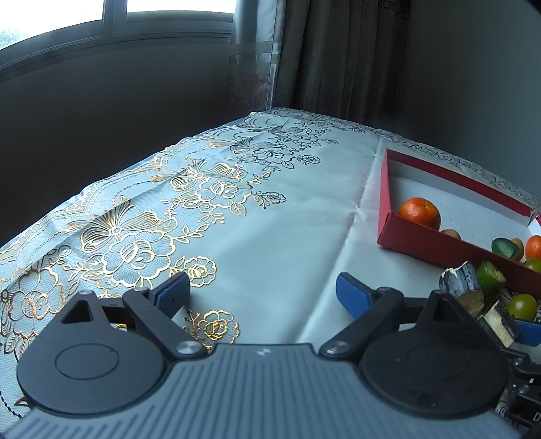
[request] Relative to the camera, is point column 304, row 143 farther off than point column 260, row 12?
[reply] no
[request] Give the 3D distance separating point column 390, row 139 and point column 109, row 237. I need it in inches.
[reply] 21.7
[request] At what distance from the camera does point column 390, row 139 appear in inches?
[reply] 19.5
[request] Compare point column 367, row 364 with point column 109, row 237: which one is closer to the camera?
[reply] point column 367, row 364
